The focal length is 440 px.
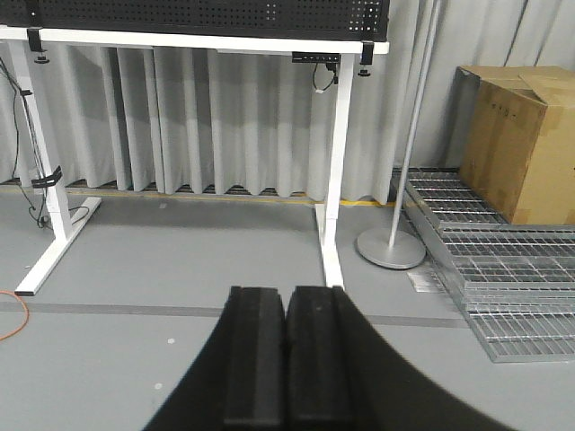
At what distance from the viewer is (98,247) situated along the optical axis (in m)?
1.799

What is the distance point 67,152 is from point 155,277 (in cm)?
91.0

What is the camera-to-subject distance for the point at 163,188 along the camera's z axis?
215.5 centimetres

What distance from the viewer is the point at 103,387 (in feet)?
3.974

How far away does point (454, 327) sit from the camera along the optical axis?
148.0cm

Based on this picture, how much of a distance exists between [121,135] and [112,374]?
116.8cm

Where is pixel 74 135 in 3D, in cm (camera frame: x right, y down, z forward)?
(-99.6, -31.1, 209.8)

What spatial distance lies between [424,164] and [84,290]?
170.2 cm

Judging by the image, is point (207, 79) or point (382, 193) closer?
point (207, 79)

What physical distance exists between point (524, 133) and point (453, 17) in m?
0.701

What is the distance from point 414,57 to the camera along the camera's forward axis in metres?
1.983

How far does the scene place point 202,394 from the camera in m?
0.083

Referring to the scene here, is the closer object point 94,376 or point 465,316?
point 94,376

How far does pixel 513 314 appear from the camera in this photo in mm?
1529

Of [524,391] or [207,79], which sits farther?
[207,79]

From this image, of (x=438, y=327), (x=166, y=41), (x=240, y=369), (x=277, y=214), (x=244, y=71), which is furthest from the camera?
(x=277, y=214)

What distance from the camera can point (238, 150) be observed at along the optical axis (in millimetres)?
2140

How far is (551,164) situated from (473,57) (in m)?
0.748

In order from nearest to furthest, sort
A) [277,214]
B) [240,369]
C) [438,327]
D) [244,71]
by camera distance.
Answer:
[240,369] < [438,327] < [244,71] < [277,214]

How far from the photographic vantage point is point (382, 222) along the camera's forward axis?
208.6cm

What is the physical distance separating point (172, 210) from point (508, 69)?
166.7cm

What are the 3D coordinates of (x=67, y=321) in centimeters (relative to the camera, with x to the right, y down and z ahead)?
(-69.2, 38.0, 141.9)

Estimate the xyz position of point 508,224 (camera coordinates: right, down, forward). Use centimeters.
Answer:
(83.0, 8.4, 168.6)
